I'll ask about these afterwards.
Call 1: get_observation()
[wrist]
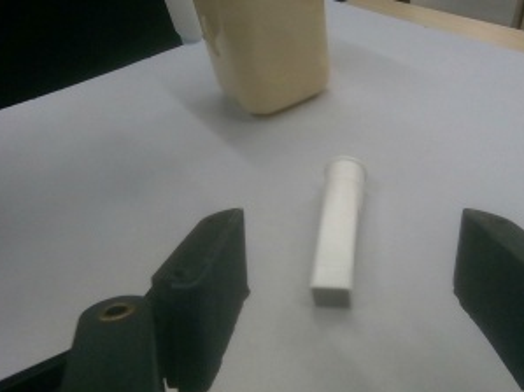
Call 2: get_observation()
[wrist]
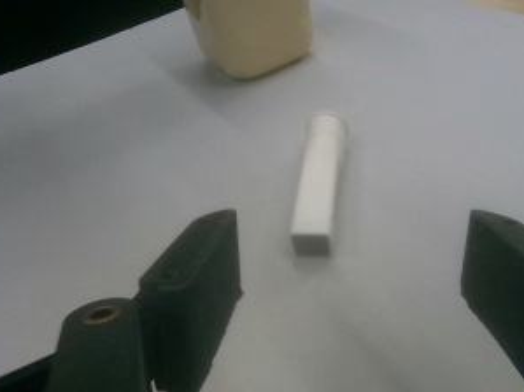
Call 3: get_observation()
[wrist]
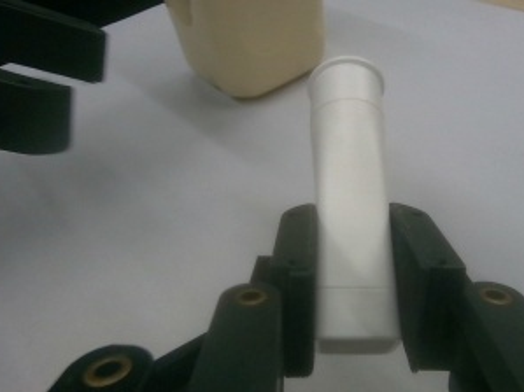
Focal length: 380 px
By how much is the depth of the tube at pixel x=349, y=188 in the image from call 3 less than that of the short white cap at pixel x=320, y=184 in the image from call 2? 0.104 meters
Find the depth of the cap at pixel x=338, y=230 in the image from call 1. 0.191 meters
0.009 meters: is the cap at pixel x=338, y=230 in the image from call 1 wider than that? Yes
